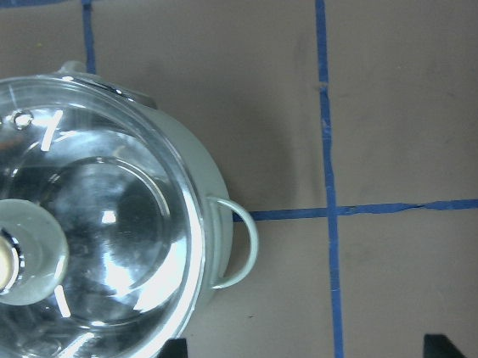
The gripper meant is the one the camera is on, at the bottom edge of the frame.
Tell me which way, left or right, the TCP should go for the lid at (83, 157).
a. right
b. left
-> b
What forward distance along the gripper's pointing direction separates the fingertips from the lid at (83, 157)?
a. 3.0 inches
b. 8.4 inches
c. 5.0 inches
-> b
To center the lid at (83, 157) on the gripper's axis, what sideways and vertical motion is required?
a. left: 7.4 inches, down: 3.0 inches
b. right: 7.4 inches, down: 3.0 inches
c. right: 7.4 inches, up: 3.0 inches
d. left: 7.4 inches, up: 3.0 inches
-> d
